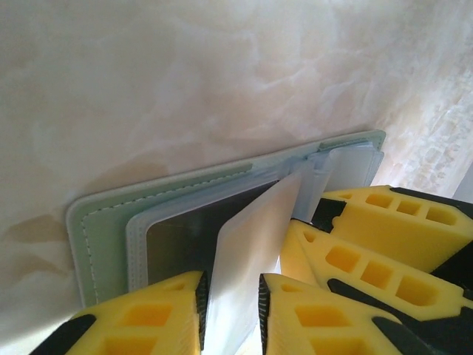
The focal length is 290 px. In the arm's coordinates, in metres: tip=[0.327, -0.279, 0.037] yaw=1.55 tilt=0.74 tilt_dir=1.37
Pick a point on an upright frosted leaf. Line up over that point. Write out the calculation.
Upright frosted leaf: pixel (251, 237)
Where the gripper would land: (212, 265)
Error right in the image ≈ 0.012 m
Error up in the image ≈ 0.011 m
Image right, in the arm's axes = (cos(yaw), sin(yaw)) = (cos(1.55), sin(1.55)) = (0.021, 1.000)
Image up, in the arm's axes = (-sin(yaw), cos(yaw)) = (-1.000, 0.021)
Move = error right · image right + error up · image up = 0.012 · (0.021, 1.000) + 0.011 · (-1.000, 0.021) = (-0.011, 0.012) m
New position = tip + move = (0.327, -0.279) + (-0.011, 0.012) = (0.316, -0.267) m
Distance to move = √((-0.011)² + 0.012²) = 0.016 m
Lined up before the move (within 0.02 m)? 0.016 < 0.02, so yes
